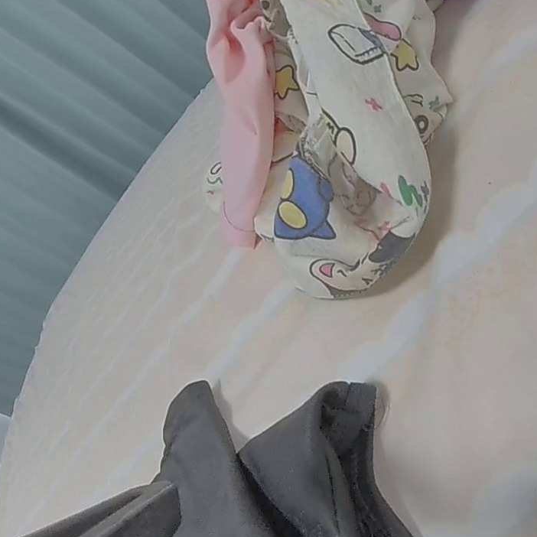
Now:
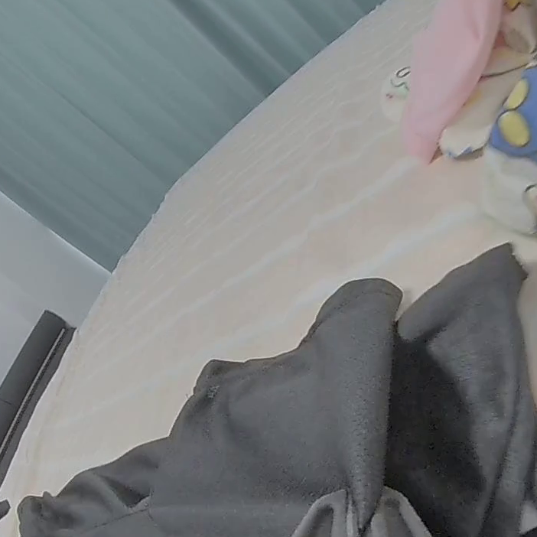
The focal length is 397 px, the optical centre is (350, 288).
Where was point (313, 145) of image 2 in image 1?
[162, 249]
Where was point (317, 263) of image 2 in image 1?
[183, 367]
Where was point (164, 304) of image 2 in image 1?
[66, 441]
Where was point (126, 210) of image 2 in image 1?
[9, 349]
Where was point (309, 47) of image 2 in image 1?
[148, 141]
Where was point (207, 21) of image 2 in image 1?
[44, 139]
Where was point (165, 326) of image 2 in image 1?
[72, 462]
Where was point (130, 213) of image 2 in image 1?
[13, 351]
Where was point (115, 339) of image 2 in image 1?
[31, 488]
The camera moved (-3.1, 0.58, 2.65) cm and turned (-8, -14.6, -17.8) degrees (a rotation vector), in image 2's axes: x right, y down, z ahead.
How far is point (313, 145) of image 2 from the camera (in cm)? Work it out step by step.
Same point in image 1: (162, 249)
Lens distortion: too large to triangulate
Estimated depth ~ 44.0 cm
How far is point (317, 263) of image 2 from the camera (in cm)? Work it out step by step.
Same point in image 1: (183, 367)
Lens distortion: too large to triangulate
Estimated depth ~ 26.5 cm
